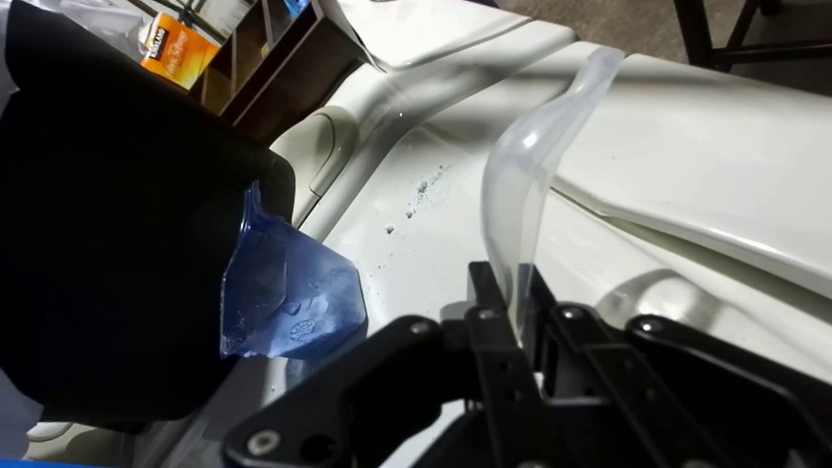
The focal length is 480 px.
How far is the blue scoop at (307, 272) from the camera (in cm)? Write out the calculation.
True size ≈ 8.5 cm
Edge pixels: (226, 269), (359, 274)
Size in the image = √((359 - 226)² + (274 - 269)²) = 133 px
Depth = focal length · true size / size in the image = 480 · 8.5 / 133 = 30.7 cm
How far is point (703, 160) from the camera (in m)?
0.229
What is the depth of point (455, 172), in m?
0.304
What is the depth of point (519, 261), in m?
0.161
